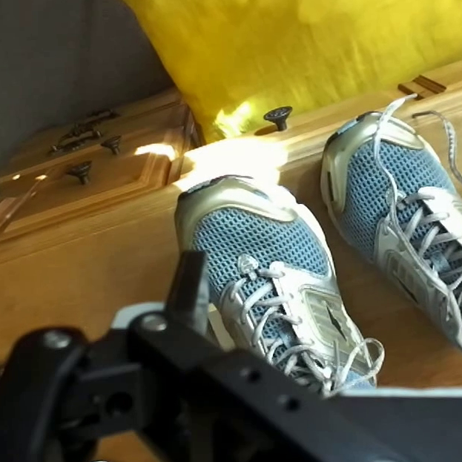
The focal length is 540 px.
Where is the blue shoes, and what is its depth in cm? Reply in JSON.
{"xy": [263, 244], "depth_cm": 39.3}
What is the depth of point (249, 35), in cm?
64.9
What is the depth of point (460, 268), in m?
0.407
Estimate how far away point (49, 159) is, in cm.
82.2
